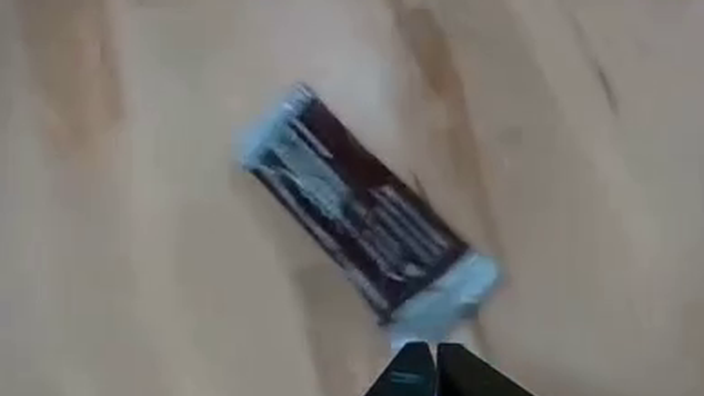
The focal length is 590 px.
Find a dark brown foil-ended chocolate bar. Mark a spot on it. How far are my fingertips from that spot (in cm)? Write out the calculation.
Where the fingertips would meet: pixel (445, 375), depth ≈ 10.9 cm
Dark brown foil-ended chocolate bar: pixel (424, 278), depth ≈ 15.6 cm
Forward = object depth − fingertip depth = 15.6 − 10.9 = 4.7 cm
Right of the fingertips ≈ -0.1 cm
Down from the fingertips ≈ -1.7 cm
Distance = √(forward² + right² + down²) = √(4.7² + (-0.1)² + (-1.7)²) = 5.0 cm
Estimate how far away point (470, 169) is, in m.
0.163
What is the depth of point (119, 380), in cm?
18.4
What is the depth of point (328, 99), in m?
0.185
